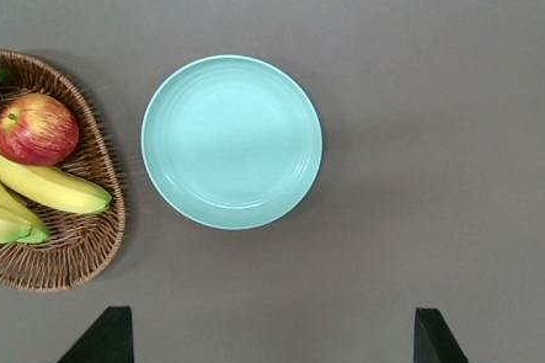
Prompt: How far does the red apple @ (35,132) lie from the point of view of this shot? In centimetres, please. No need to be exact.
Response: Estimated at 46 centimetres.

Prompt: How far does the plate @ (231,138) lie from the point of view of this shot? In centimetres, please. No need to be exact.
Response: Estimated at 54 centimetres.

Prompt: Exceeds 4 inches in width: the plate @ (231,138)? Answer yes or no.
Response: yes

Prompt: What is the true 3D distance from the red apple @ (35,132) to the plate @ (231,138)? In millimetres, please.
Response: It's about 198 millimetres.

